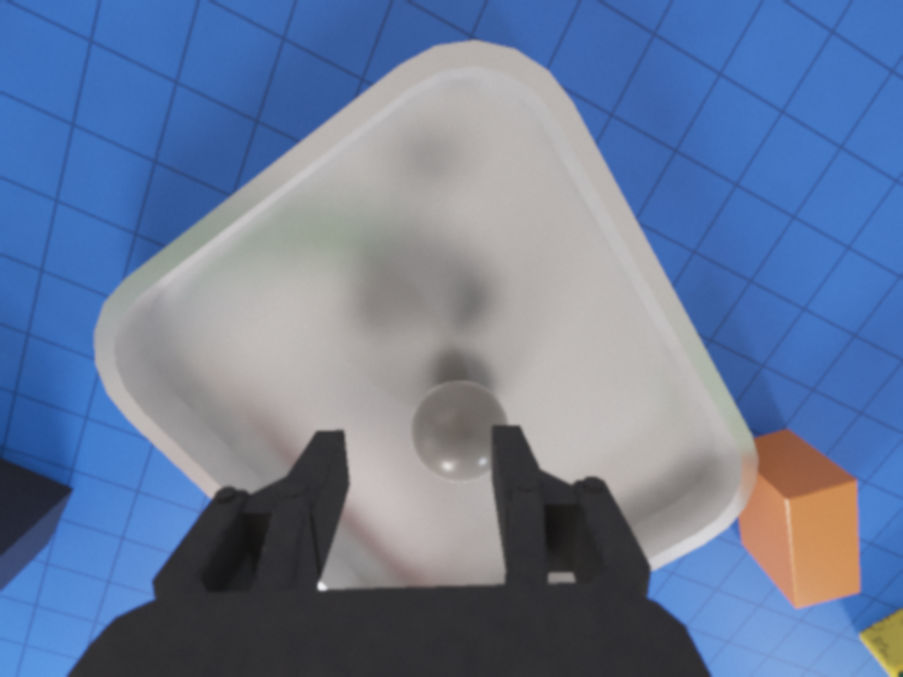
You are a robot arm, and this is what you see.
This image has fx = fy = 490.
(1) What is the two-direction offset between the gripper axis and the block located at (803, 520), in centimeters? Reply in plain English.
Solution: 15.1 cm to the right and 5.4 cm down, then it's aligned.
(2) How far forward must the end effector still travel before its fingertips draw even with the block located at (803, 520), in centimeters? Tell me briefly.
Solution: 3.5 cm from the fingertips.
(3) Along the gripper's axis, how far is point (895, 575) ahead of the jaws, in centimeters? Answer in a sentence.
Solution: I'd say 8.0 cm.
